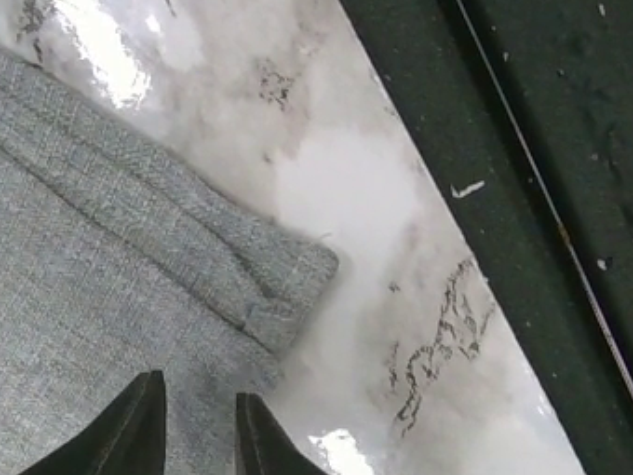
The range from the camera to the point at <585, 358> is 17 cm.
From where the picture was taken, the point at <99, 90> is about 15 cm away.
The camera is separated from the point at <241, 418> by 13 cm.
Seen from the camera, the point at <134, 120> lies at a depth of 16 cm.
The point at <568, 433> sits 17 cm from the camera.
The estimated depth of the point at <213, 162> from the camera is 16 cm.
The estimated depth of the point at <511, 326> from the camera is 16 cm.
